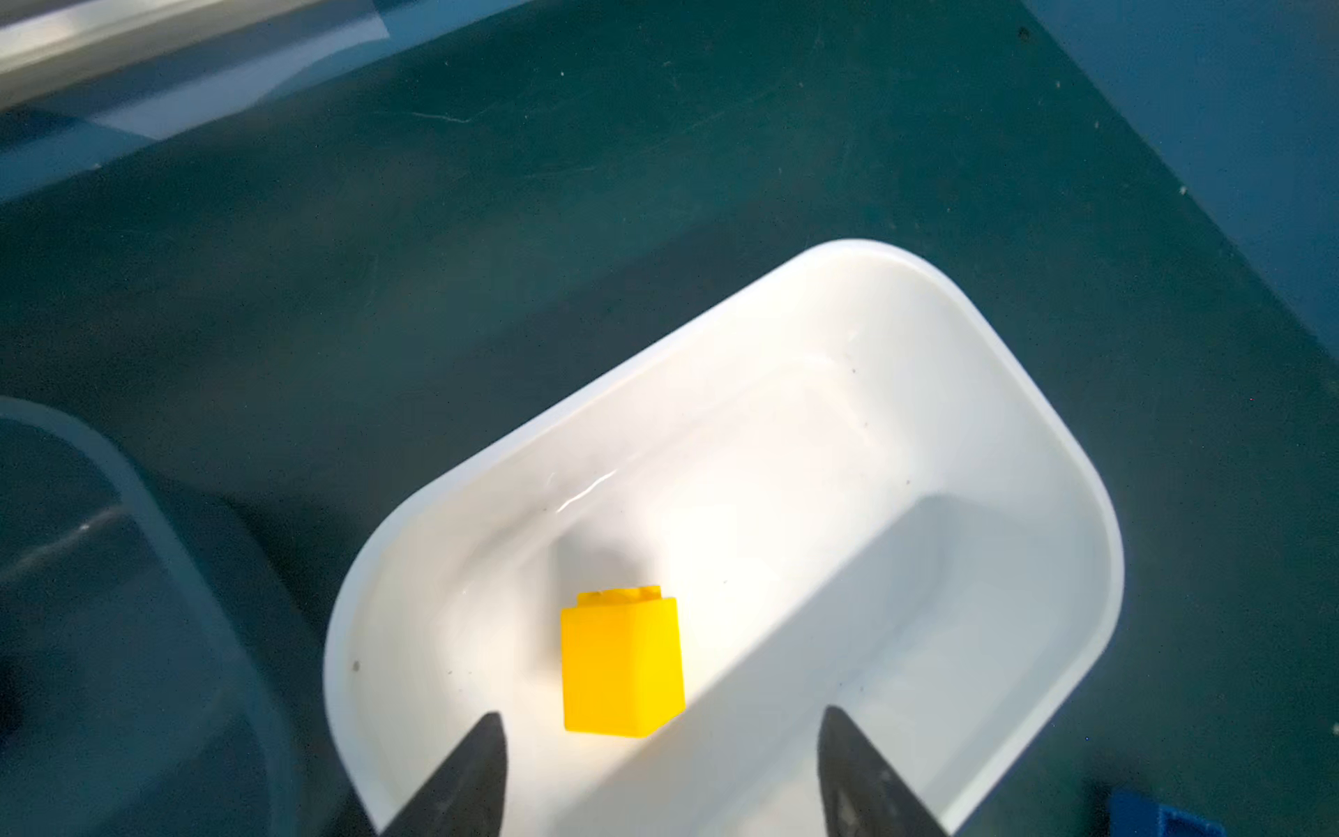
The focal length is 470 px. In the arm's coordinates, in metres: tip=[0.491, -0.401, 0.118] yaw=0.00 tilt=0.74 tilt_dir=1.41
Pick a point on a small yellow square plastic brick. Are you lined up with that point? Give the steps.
Small yellow square plastic brick: pixel (621, 626)
Where the gripper would land if it went straight down: (629, 676)
Offset right in the image ≈ -0.003 m
Offset up in the image ≈ 0.014 m
Image right, in the arm's axes = (cos(yaw), sin(yaw)) = (cos(0.00), sin(0.00)) = (1.000, 0.000)
Image up, in the arm's axes = (-sin(yaw), cos(yaw)) = (0.000, 1.000)
Move = offset right × image right + offset up × image up = -0.003 × (1.000, 0.000) + 0.014 × (0.000, 1.000) = (-0.003, 0.014) m
New position = tip + move = (0.491, -0.401) + (-0.003, 0.014) = (0.488, -0.387) m
Distance to move = √((-0.003)² + 0.014²) = 0.014 m
Lined up (within 0.02 m)? 0.014 < 0.02, so yes
